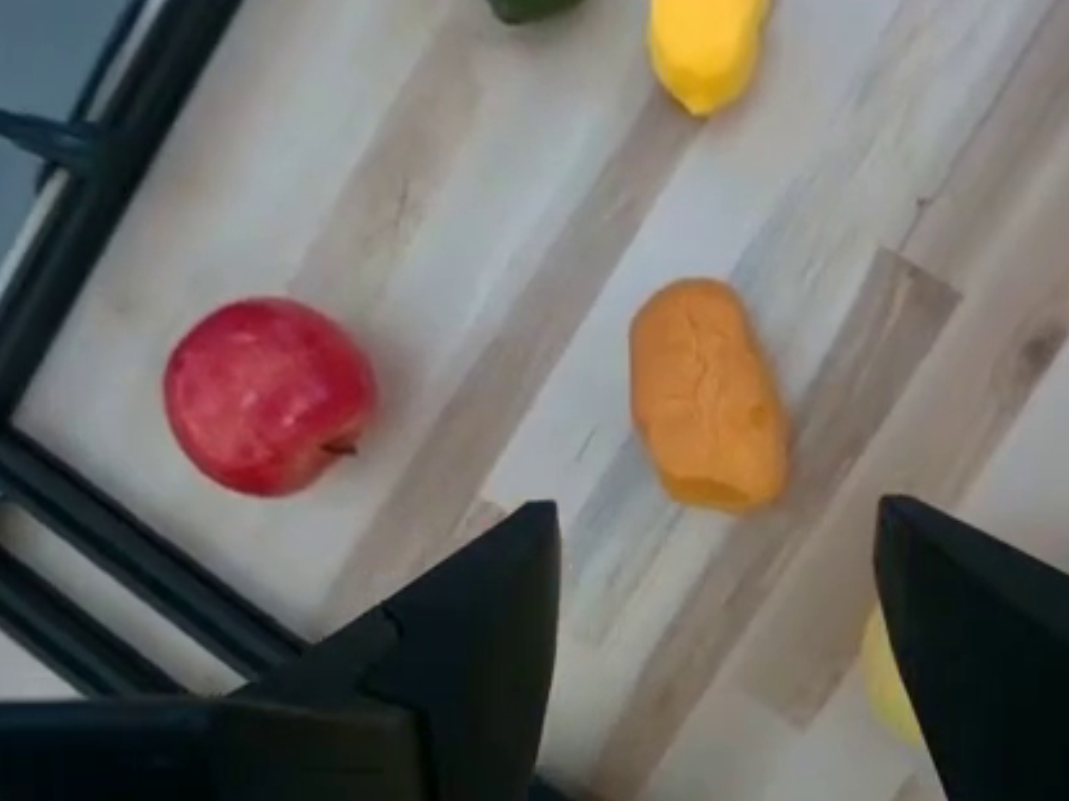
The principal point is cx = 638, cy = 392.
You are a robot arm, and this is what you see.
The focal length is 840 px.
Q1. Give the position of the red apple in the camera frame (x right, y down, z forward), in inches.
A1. (-5.7, -0.2, 12.7)

